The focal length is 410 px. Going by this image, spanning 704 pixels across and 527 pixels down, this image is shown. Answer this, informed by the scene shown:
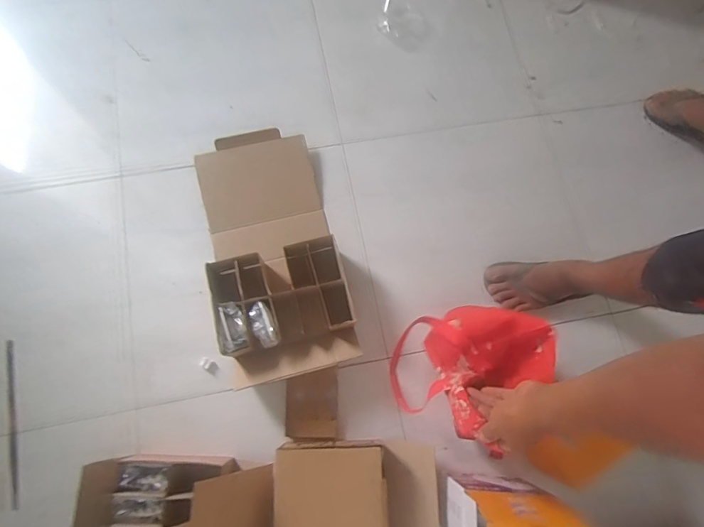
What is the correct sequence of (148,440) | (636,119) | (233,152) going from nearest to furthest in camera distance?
(148,440)
(233,152)
(636,119)

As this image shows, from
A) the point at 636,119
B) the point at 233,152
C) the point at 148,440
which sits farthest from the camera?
the point at 636,119

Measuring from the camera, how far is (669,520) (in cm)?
75.4

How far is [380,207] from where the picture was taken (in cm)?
93.9

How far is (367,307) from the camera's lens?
2.879ft

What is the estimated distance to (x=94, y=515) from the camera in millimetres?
672

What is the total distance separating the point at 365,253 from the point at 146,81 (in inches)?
25.70

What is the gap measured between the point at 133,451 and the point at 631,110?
4.359 ft

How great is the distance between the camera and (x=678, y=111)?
37.27 inches

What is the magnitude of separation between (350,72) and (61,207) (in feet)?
2.340

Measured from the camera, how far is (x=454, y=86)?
1014 mm

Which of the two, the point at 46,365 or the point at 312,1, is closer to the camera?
the point at 46,365

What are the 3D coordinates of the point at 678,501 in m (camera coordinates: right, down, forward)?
(0.603, 0.439, 0.764)

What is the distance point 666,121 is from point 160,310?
121.0 cm

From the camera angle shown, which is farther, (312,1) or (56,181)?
(312,1)

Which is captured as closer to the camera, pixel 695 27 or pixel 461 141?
pixel 461 141

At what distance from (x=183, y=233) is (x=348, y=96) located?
49.2 cm

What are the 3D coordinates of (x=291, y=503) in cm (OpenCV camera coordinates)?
(-10.2, 40.2, 69.4)

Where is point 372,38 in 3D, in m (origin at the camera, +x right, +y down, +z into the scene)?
(0.052, -0.557, 1.025)

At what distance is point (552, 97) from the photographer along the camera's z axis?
101.8 cm

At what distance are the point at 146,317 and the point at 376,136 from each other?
638mm

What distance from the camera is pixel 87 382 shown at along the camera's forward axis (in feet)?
2.623

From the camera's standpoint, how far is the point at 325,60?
98.6cm
